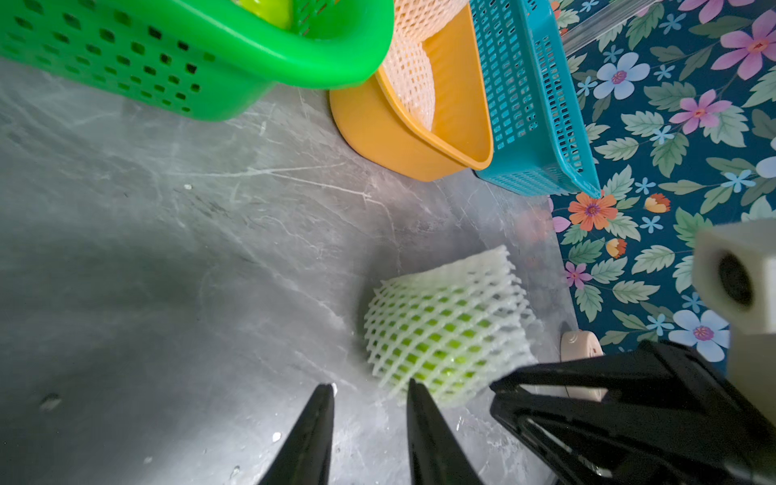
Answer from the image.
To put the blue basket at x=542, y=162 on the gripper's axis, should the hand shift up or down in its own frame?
up

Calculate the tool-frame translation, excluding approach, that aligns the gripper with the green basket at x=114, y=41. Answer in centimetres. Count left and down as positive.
+8.6, -10.4

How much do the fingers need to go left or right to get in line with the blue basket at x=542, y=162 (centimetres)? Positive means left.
-19.1

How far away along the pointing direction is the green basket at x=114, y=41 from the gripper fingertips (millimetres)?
46

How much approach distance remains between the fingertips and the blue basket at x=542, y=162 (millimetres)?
251

